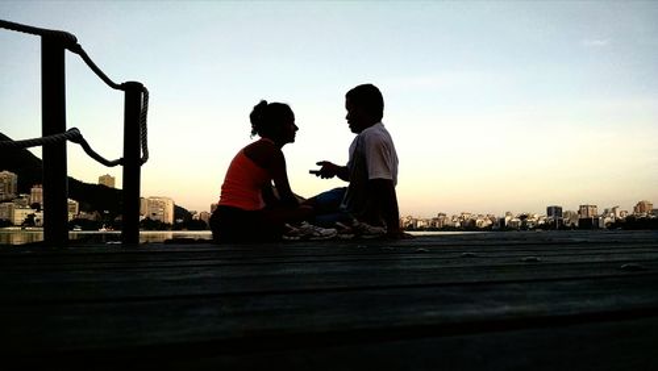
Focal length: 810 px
(1) Find the distance between the red top and the camera.
A: 8.71 m
B: 4.63 m
Solution: B
(2) Seen from the camera, which is farther off, the railing post at pixel (54, 149) or the spot at pixel (278, 121)?
A: the spot at pixel (278, 121)
B: the railing post at pixel (54, 149)
Solution: A
(3) what is distance between the railing post at pixel (54, 149) and the woman sitting at pixel (257, 190)
A: 0.58 m
B: 1.22 m
C: 0.28 m
Solution: B
(4) Estimate the distance between the camera and the woman sitting.
A: 2.63 m
B: 1.48 m
C: 4.69 m
D: 0.83 m
Solution: C
(5) Depth of the spot at pixel (252, 233) from the viewer?
A: 4.59 m
B: 8.51 m
Solution: A
(6) I want to know how far the spot at pixel (280, 129) is from the camera.
A: 9.24 m
B: 1.29 m
C: 2.49 m
D: 4.79 m
Solution: D
(7) The spot at pixel (358, 180) is how far from the camera?
A: 3.36 m
B: 5.12 m
Solution: B
